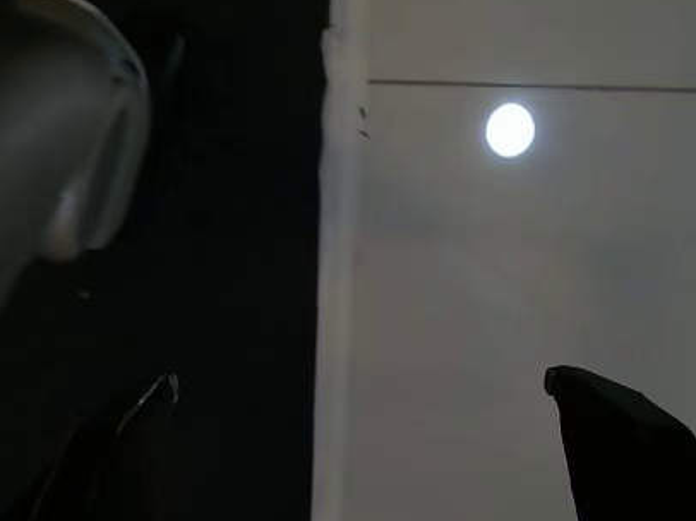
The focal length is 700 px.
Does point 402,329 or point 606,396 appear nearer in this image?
point 606,396

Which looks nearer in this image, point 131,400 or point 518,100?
point 131,400

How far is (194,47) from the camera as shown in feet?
1.87

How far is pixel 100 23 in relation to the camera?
0.784 feet

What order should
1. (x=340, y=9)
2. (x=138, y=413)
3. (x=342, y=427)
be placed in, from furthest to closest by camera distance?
(x=342, y=427)
(x=340, y=9)
(x=138, y=413)

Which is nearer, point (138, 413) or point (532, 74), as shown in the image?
point (138, 413)

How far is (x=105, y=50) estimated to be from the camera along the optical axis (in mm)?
237

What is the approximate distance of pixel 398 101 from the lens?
618 millimetres

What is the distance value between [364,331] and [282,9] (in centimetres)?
30.6

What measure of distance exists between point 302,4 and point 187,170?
0.17 m

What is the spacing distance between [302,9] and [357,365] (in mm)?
337

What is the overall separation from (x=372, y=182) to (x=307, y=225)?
0.07 metres

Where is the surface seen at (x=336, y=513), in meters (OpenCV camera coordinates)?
(-0.012, 0.269, 0.735)

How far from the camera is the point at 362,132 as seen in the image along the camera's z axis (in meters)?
0.62

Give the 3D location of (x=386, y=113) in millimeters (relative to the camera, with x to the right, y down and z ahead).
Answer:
(34, -130, 620)

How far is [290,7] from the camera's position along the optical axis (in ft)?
1.89

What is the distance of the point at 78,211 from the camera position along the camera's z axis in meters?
0.22

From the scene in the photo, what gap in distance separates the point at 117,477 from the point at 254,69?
54.1cm

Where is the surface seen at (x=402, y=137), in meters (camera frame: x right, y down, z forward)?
(0.048, -0.110, 0.629)

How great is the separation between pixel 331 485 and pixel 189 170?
359mm

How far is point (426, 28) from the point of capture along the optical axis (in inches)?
23.72

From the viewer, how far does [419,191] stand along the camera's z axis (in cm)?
64.8

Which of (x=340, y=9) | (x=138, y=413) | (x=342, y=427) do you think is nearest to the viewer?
(x=138, y=413)
